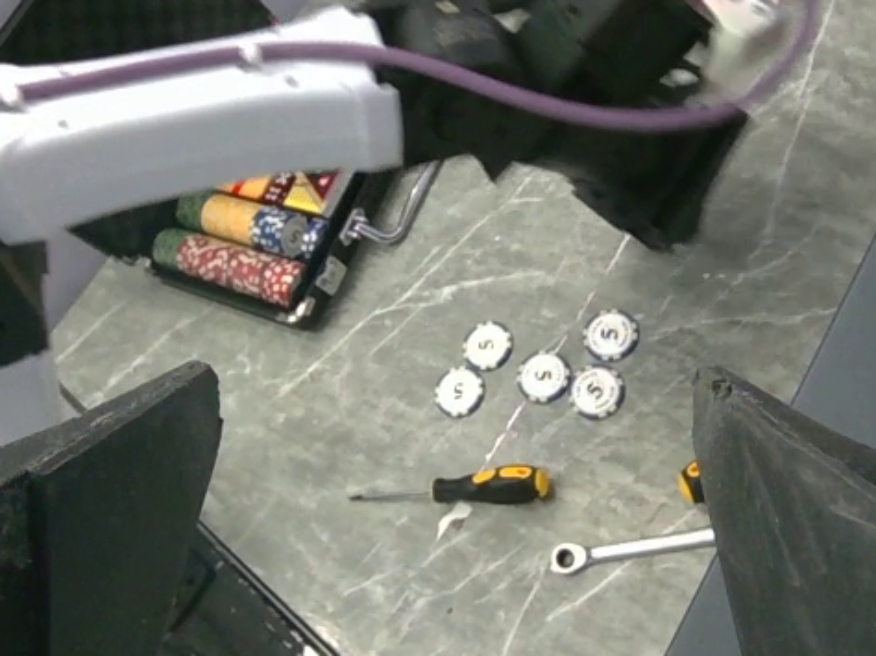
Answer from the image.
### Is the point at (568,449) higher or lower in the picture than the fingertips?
In the picture, the point at (568,449) appears lower than the fingertips.

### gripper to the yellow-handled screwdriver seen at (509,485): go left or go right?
Pretty sure it's right.

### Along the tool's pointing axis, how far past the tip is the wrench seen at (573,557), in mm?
116 millimetres along the approach axis.

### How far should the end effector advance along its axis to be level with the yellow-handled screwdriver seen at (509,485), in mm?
Approx. 158 millimetres.

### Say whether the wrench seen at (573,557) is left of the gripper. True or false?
False.

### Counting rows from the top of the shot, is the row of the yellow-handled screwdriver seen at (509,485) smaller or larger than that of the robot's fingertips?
The row number is larger for the yellow-handled screwdriver seen at (509,485).

